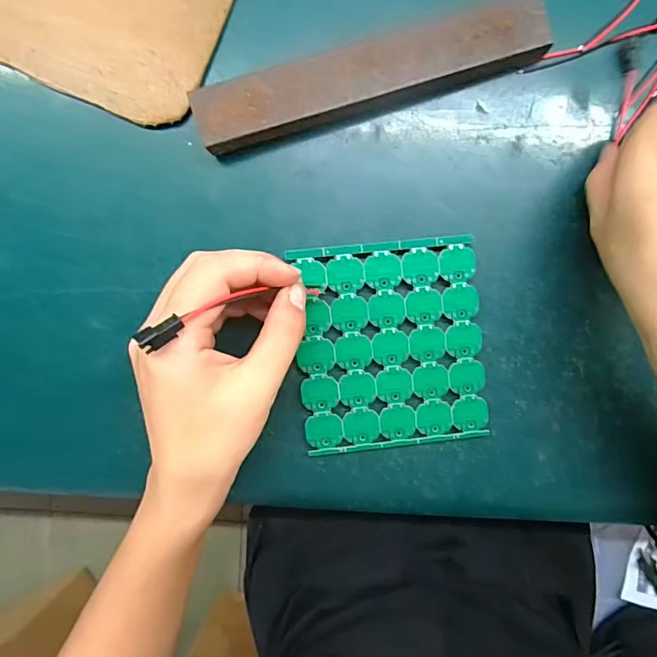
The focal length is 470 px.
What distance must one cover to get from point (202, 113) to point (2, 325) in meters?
0.167

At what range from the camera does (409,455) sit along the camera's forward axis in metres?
0.280

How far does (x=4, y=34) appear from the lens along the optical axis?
0.918 ft

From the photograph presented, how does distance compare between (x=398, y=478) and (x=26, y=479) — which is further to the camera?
(x=26, y=479)

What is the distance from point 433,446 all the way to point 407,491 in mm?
33

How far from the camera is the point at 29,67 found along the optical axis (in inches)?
11.04

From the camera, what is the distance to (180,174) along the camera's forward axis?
27.9cm

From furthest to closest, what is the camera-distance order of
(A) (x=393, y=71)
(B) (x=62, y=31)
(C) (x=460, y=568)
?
(C) (x=460, y=568) → (B) (x=62, y=31) → (A) (x=393, y=71)

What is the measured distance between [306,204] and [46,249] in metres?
0.147

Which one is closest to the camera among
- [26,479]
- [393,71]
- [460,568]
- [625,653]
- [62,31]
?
[393,71]

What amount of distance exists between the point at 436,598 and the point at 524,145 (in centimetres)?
32.3

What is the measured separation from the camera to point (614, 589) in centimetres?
62.8

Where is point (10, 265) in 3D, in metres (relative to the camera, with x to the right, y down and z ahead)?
(-0.174, -0.034, 0.291)

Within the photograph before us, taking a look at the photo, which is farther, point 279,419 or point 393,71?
point 279,419

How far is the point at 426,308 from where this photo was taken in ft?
0.875

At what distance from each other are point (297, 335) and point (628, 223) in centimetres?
16.6

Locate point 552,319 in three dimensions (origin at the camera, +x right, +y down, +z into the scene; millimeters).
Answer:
(139, -5, 270)

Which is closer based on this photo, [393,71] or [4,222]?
[393,71]

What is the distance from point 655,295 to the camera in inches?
7.39

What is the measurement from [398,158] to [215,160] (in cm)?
10.3

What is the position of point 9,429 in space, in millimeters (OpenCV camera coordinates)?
(-188, 62, 311)

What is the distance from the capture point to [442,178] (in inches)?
10.52

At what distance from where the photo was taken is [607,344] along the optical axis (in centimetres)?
26.9
